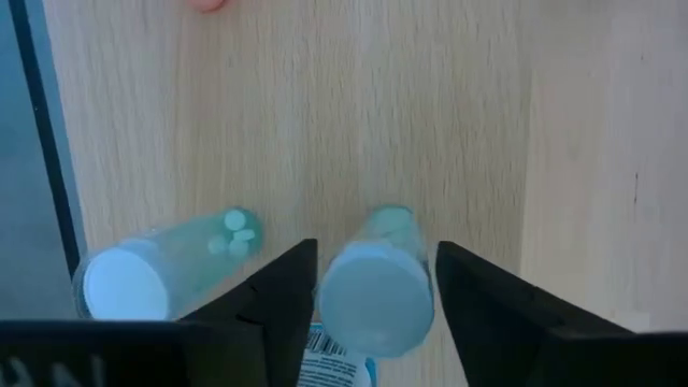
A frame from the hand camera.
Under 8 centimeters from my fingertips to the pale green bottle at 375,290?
Yes.
